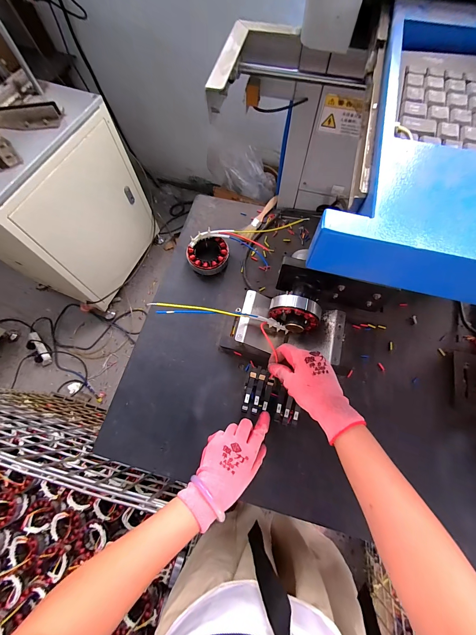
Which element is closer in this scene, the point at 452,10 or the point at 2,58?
the point at 452,10

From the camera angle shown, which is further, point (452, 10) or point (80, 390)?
point (80, 390)

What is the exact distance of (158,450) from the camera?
18.17 inches

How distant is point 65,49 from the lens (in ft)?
3.576

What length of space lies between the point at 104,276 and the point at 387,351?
1.146 metres

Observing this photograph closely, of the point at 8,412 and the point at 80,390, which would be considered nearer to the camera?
the point at 8,412

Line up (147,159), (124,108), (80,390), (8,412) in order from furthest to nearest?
(147,159)
(124,108)
(80,390)
(8,412)

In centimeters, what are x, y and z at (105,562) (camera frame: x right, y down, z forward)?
(-15.4, 28.5, 31.1)

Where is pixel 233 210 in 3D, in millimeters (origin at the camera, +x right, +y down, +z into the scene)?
(-11, -256, 637)

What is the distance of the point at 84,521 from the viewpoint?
78.2 cm

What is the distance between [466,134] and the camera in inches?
9.08

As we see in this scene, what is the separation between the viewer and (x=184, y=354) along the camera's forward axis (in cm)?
51.5

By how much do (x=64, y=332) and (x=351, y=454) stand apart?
4.899 feet

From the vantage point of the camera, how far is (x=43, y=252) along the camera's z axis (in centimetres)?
91.3

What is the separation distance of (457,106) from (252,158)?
1075mm

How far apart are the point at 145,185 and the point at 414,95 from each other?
1477mm

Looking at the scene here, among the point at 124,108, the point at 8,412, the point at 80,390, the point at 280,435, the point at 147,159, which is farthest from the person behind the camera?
the point at 147,159

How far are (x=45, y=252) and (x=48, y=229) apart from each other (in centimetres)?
8.0

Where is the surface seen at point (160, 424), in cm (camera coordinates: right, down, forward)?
(-13.9, 19.0, 47.7)

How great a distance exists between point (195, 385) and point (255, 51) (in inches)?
21.80

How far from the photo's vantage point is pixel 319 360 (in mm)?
367

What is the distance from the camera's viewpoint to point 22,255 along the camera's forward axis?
1134 mm

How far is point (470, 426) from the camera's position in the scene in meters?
0.463
